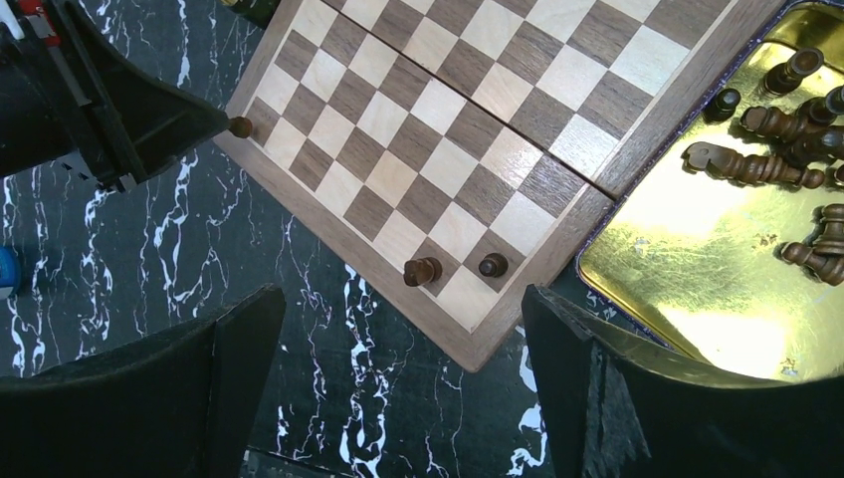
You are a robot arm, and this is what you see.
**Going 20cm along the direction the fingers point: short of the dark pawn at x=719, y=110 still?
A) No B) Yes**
A) No

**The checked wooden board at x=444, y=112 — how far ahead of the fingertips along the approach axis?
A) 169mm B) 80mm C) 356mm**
A) 169mm

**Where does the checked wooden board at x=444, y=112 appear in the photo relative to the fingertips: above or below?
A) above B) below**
A) above

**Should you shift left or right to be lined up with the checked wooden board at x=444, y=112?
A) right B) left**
A) right

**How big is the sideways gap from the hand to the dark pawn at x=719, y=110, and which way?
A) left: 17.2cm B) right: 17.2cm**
B) right: 17.2cm

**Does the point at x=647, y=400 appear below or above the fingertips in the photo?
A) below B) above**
A) below

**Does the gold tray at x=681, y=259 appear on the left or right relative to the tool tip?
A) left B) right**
B) right

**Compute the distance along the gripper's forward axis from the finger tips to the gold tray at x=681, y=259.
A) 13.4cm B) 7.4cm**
B) 7.4cm

